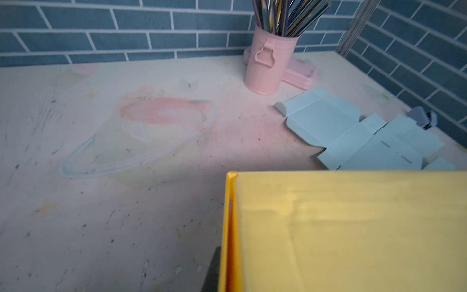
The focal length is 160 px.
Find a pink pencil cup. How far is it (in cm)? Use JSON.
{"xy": [273, 48], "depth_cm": 32.3}
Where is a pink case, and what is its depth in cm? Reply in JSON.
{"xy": [300, 74], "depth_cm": 42.5}
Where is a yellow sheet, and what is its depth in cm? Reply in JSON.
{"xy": [344, 231], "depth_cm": 7.8}
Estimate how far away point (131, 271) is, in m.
0.185
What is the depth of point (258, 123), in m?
0.346
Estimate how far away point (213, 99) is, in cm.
37.2
